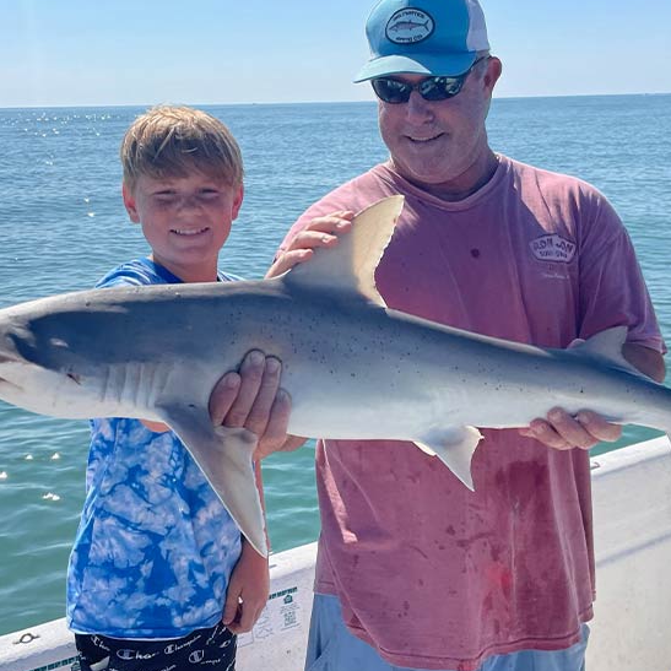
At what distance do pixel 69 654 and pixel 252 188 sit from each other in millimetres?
31430

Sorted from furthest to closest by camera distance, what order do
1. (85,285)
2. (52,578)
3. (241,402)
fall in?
(85,285), (52,578), (241,402)

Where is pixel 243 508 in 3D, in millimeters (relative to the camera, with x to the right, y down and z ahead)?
(-197, 370, 1937)

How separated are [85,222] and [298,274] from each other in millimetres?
23986

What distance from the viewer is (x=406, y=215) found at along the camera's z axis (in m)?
2.42

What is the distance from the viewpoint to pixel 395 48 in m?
2.38

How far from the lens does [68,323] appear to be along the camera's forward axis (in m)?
2.00

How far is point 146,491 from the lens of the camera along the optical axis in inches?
95.8

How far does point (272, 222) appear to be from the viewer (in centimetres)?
2414

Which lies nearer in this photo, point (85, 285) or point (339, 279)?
point (339, 279)

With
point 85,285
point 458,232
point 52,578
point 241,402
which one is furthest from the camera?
point 85,285

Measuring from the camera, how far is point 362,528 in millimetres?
2413

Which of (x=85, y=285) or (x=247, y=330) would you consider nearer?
(x=247, y=330)

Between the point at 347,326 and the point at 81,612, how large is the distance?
1.07 metres

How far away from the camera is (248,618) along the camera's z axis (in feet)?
8.64

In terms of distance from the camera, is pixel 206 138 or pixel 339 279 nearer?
pixel 339 279

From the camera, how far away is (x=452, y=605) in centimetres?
236

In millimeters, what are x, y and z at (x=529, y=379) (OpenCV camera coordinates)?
(471, 106, 2155)

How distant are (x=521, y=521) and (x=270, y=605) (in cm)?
120

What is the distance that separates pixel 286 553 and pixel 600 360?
5.60ft

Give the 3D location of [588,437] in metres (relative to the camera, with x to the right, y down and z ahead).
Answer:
(0.62, 0.25, 2.17)

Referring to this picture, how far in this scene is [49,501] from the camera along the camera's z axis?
25.4ft

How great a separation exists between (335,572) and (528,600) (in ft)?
1.72
